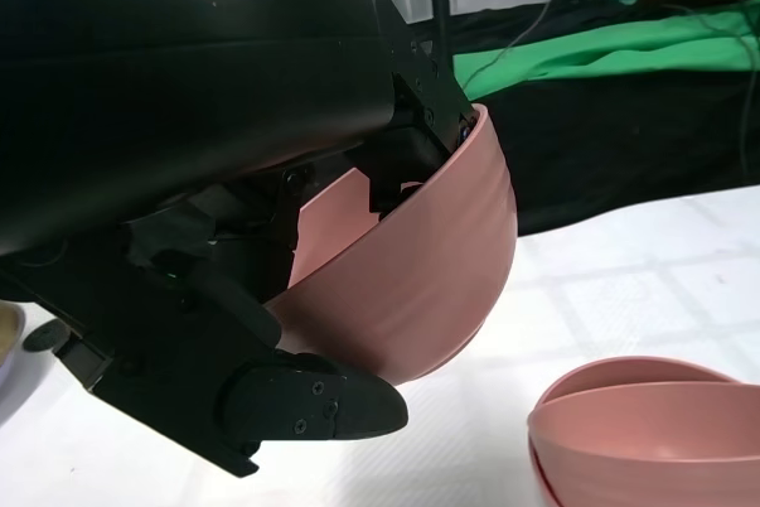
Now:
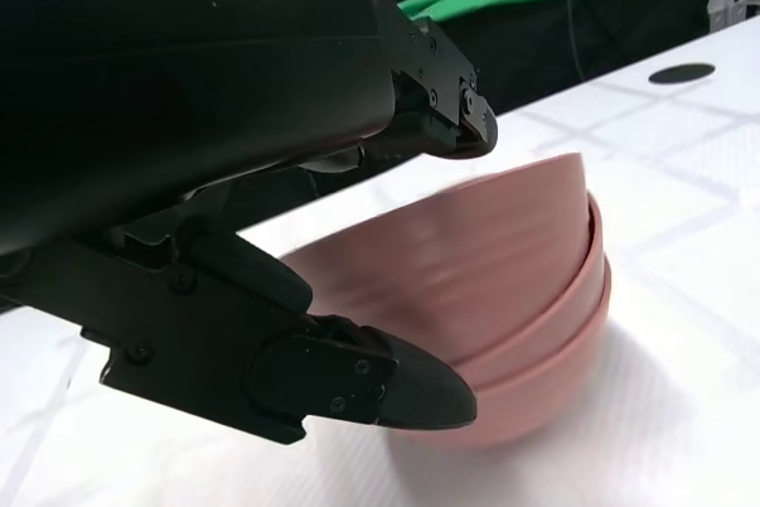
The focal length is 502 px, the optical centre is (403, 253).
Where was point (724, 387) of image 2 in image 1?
out of view
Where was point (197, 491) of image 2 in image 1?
out of view
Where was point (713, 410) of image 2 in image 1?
out of view
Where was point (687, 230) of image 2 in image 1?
out of view
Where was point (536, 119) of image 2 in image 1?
[704, 213]
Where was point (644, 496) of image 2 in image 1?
out of view
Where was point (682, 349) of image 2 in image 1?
out of view
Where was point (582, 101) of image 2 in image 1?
[758, 206]
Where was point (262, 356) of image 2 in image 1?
on the gripper
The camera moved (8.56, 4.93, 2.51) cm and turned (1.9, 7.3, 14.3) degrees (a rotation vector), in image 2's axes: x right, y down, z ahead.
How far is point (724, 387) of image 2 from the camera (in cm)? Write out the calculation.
Match in image 1: out of view, so can't triangulate
Depth ≈ 19.6 cm
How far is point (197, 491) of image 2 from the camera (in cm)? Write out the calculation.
Match in image 1: out of view, so can't triangulate
Depth ≈ 22.9 cm
